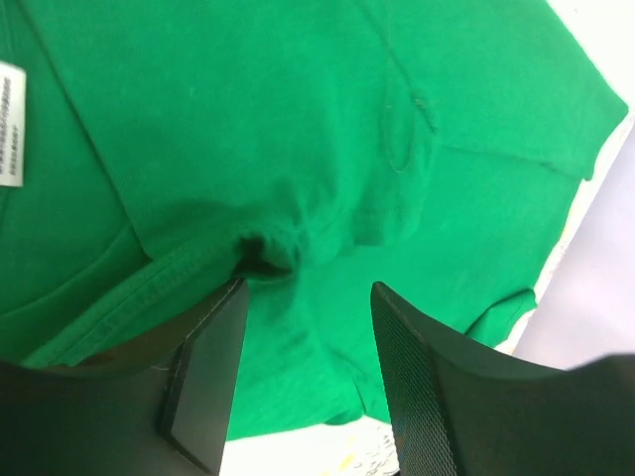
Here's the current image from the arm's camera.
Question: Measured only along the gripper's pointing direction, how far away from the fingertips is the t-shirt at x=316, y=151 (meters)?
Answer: 0.058 m.

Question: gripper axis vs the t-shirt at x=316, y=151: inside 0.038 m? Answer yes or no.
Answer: Yes.

